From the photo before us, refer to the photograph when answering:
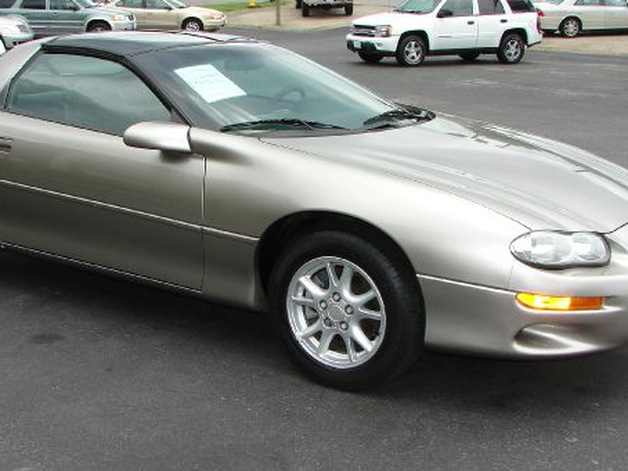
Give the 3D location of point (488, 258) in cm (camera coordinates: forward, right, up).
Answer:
(364, 67, -9)

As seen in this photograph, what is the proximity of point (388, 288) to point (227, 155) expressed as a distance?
0.99 m

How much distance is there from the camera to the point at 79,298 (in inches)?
207

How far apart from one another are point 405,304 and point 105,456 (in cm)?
130

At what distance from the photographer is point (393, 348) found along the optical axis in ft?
12.6

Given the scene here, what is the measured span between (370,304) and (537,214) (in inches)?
30.5

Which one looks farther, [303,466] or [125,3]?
[125,3]

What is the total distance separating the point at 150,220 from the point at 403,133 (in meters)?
1.32

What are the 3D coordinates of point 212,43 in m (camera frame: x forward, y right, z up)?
(5.07, -0.56, 1.05)

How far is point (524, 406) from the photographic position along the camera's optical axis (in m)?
3.96

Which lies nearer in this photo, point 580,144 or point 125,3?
point 580,144

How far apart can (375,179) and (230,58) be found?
142cm

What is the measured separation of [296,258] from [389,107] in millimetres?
1588

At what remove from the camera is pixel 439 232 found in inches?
146

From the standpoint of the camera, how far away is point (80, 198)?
15.3ft

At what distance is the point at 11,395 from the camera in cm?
397

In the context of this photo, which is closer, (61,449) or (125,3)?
(61,449)

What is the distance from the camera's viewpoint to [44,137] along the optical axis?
15.8 feet

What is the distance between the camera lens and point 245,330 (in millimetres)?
4834

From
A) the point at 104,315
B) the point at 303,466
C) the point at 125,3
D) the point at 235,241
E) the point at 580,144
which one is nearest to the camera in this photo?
the point at 303,466

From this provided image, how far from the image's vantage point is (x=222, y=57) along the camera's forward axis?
193 inches

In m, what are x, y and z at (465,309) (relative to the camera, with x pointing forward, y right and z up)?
(3.69, 0.59, -0.29)

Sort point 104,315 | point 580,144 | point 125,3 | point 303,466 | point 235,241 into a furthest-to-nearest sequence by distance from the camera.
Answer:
point 125,3, point 580,144, point 104,315, point 235,241, point 303,466
